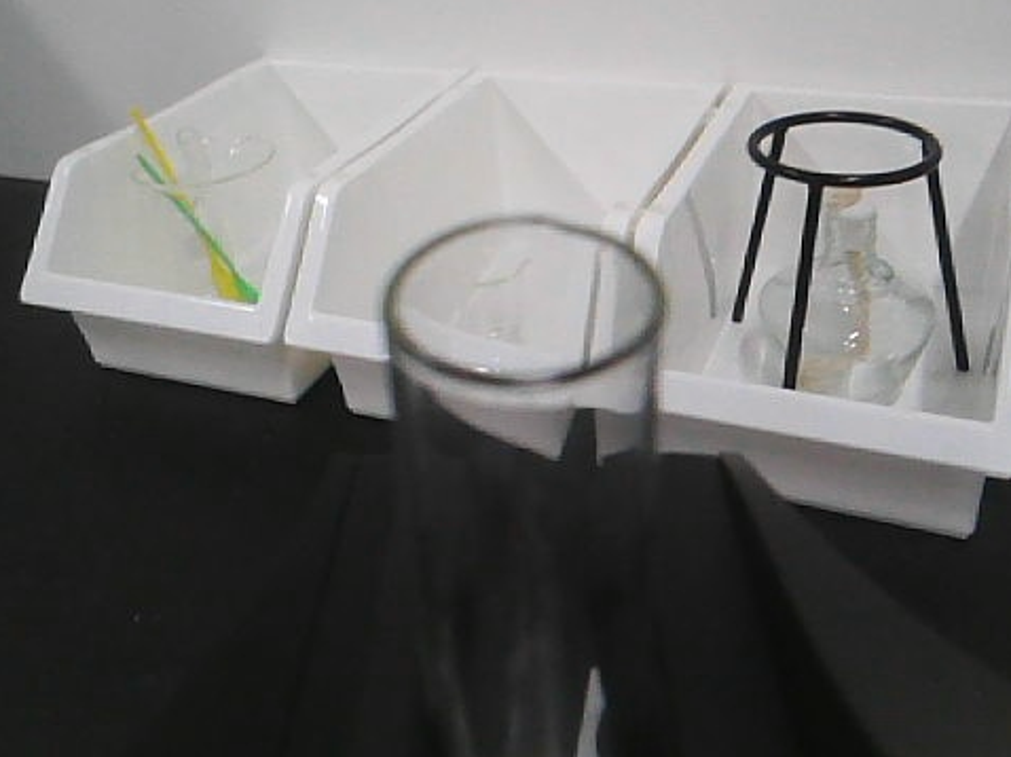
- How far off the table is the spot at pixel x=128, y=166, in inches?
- 3.9 inches
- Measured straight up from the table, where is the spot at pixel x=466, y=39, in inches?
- 5.2 inches
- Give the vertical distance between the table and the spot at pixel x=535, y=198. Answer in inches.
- 1.5 inches
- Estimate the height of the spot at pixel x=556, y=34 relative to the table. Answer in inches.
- 5.4 inches
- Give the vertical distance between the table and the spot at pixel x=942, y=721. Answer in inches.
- 9.6 inches
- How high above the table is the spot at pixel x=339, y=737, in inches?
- 9.6 inches
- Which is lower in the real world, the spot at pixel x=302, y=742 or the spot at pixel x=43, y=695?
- the spot at pixel x=43, y=695
